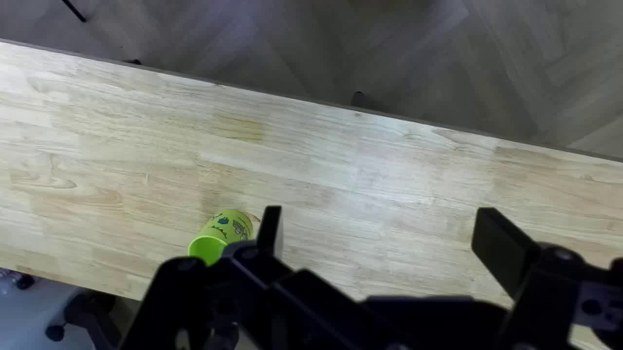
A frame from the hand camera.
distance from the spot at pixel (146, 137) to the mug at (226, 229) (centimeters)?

21.9cm.

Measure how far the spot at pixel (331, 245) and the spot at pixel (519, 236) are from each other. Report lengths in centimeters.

55.1cm.

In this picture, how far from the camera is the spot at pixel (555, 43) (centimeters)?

108.5cm.

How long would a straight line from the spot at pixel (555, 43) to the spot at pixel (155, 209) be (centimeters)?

120.7cm.

